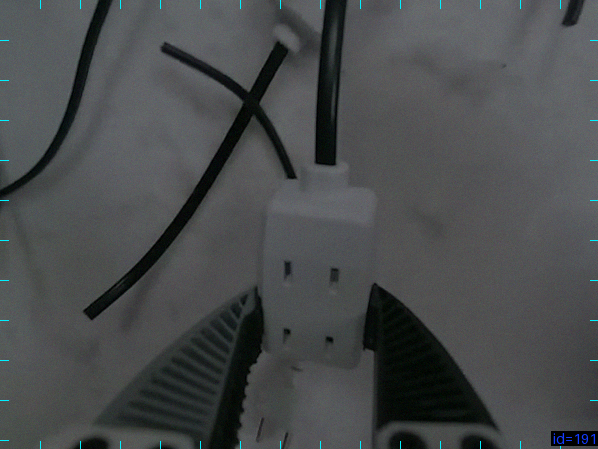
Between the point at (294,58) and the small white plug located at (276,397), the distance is 0.136 m.
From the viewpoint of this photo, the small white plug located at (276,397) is 0.182 m away.
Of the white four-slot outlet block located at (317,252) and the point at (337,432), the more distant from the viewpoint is the point at (337,432).
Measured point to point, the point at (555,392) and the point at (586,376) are 0.013 m apart.
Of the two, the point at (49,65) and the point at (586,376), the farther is the point at (586,376).
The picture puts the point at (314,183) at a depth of 0.107 m.
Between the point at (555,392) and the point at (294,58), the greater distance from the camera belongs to the point at (555,392).
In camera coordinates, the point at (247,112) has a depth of 0.143 m.
